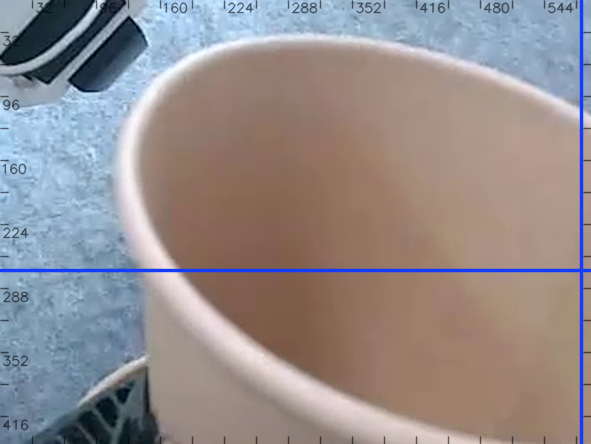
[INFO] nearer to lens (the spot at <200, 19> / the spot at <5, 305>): the spot at <5, 305>
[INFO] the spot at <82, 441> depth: 10.4 centimeters
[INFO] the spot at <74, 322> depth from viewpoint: 27.3 centimeters
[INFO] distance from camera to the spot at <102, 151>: 32.1 centimeters
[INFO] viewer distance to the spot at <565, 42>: 41.5 centimeters
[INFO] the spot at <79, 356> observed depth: 26.6 centimeters
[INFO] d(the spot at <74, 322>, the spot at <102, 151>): 8.3 centimeters
